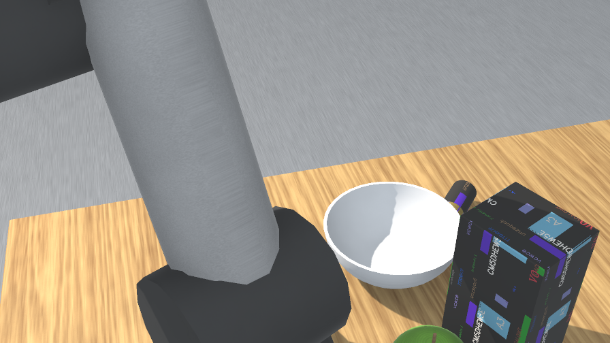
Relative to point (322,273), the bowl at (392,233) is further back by twenty-one centimetres.
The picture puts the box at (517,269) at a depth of forty-seven centimetres.
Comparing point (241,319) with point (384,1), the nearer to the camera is point (241,319).
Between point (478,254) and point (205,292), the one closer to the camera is point (205,292).
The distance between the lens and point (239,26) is two hundred sixty-two centimetres.
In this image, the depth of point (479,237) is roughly forty-nine centimetres.
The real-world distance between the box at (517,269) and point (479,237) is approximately three centimetres.
